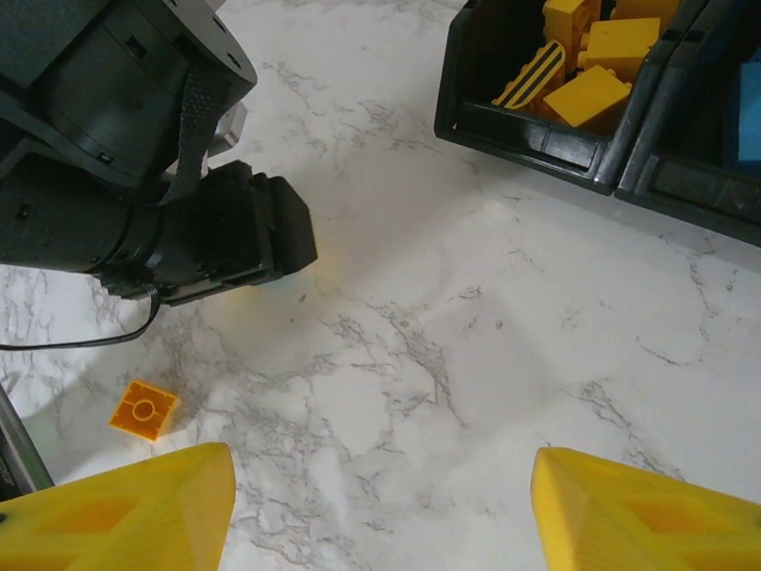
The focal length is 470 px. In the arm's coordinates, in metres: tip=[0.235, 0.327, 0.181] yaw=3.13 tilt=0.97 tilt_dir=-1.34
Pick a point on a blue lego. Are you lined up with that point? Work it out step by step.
Blue lego: at (743, 125)
Where the gripper would land if lowered vertically: (495, 515)
Error right in the picture ≈ 0.148 m
Error up in the picture ≈ 0.172 m
Picture right, in the arm's axes = (cos(yaw), sin(yaw)) = (cos(3.13), sin(3.13)) = (-1.000, 0.012)
Picture up, in the arm's axes = (-sin(yaw), cos(yaw)) = (-0.012, -1.000)
Move = error right · picture right + error up · picture up = 0.148 · (-1.000, 0.012) + 0.172 · (-0.012, -1.000) = (-0.150, -0.170) m
Target = tip + move = (0.235, 0.327) + (-0.150, -0.170) = (0.085, 0.157) m
Length of the move = √((-0.150)² + (-0.170)²) = 0.227 m
Lined up (within 0.02 m)? 0.227 ≥ 0.02, so no
